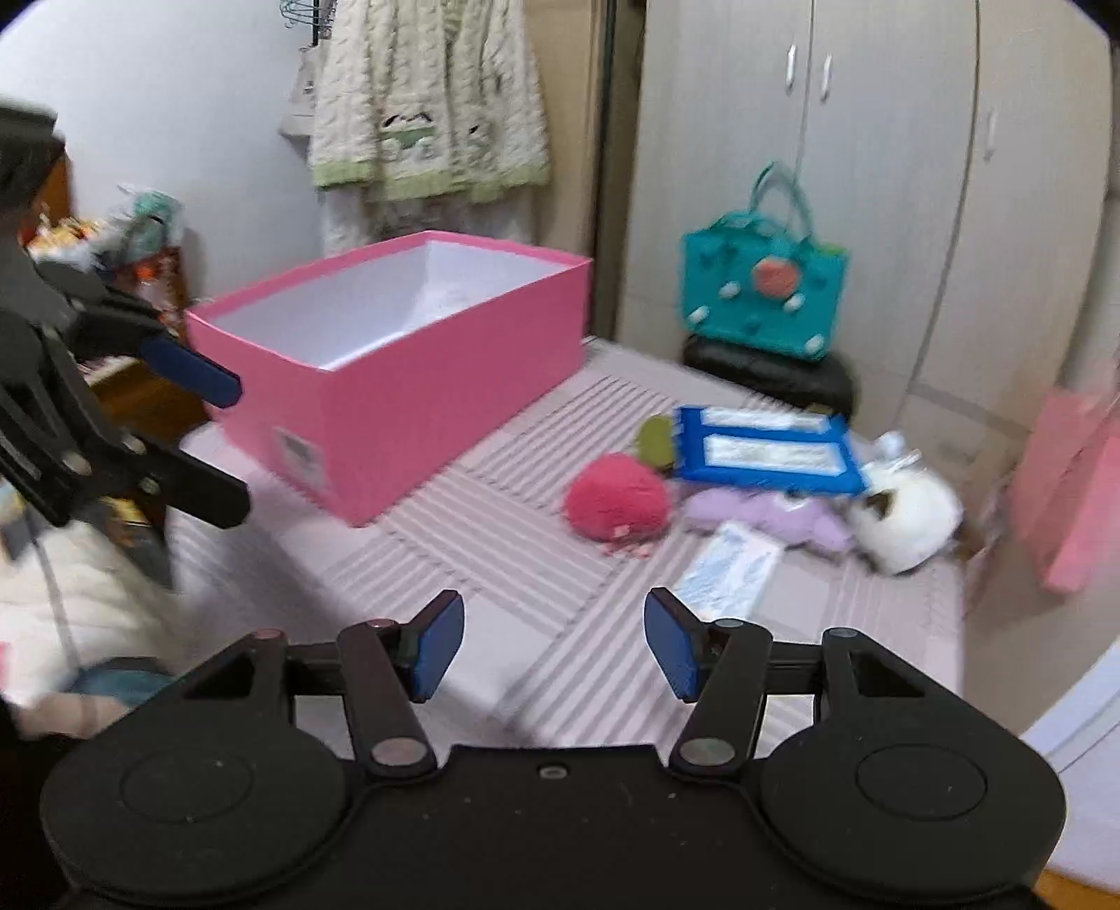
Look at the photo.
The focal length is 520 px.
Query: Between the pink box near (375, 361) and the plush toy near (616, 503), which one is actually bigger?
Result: the pink box
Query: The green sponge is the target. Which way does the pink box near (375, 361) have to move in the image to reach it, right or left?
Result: right
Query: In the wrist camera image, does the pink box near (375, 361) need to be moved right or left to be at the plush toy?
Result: right
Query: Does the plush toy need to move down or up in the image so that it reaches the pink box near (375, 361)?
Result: up
